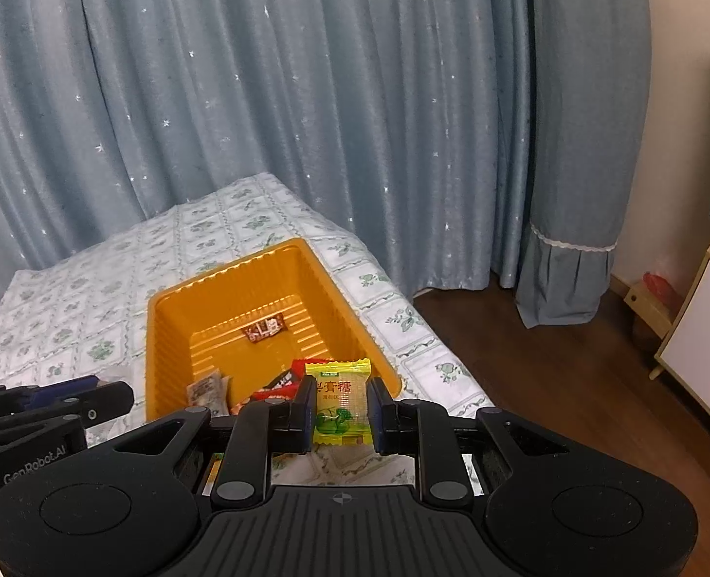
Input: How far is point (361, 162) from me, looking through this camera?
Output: 1.020 m
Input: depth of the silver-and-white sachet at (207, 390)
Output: 0.334 m
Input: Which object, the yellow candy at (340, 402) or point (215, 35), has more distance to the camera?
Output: Point (215, 35)
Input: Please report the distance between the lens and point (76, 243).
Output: 0.797 m
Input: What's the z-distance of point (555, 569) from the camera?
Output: 0.034 m
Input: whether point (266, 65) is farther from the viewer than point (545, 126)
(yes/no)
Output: No
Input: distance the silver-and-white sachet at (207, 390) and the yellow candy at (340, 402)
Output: 0.250 m
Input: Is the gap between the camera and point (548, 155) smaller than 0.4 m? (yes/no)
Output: No
